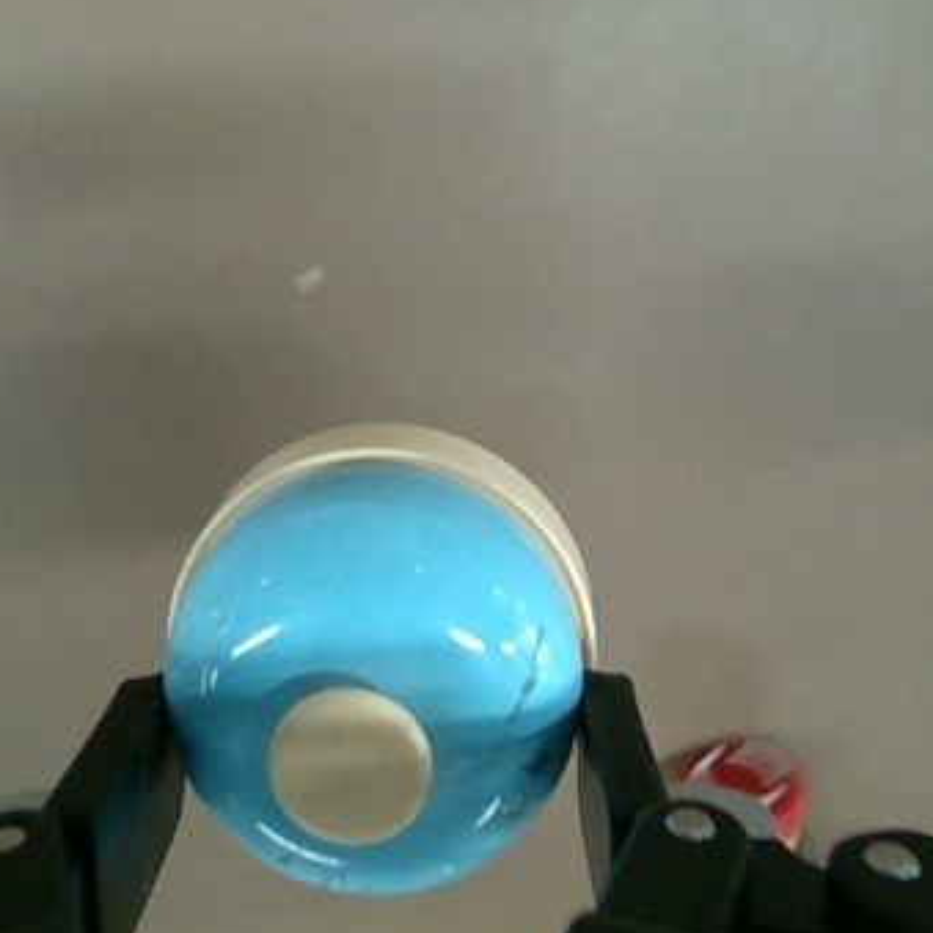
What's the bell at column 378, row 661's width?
About 5.6 centimetres, judging by the image.
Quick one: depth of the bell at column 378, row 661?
It's about 13.0 centimetres away.
